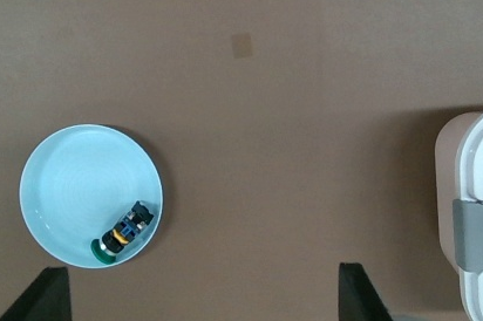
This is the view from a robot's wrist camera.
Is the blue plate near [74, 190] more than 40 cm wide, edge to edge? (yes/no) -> No
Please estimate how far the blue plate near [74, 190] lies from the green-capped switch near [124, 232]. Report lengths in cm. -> 9.4 cm
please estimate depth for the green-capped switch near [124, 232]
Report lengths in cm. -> 55.0 cm
